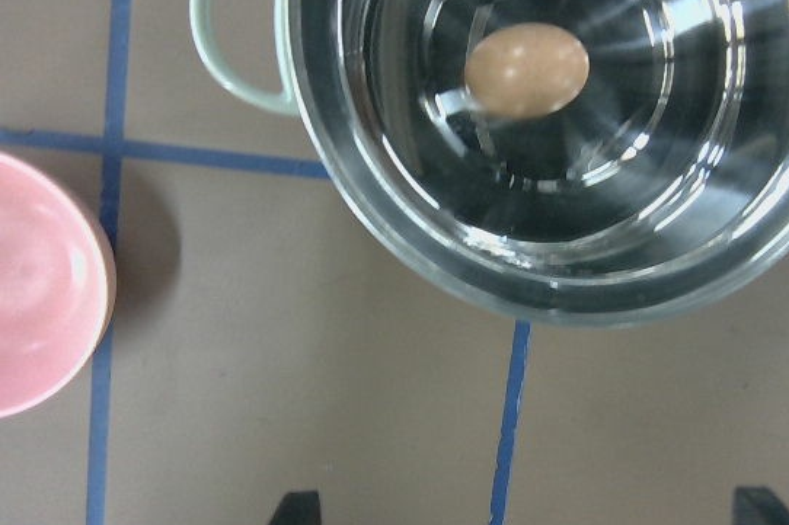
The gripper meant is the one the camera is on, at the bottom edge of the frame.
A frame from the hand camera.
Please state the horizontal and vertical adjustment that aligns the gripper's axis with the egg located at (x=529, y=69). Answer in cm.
right by 1.4; up by 13.0
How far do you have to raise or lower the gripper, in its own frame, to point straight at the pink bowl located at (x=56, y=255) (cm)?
up by 4.2
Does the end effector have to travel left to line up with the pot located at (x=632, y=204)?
nope
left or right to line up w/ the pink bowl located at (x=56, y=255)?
left
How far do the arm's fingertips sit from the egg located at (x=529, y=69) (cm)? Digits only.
20.6
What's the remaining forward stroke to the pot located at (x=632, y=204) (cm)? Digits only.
18.7
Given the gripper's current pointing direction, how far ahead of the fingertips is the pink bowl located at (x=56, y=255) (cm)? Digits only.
18.9
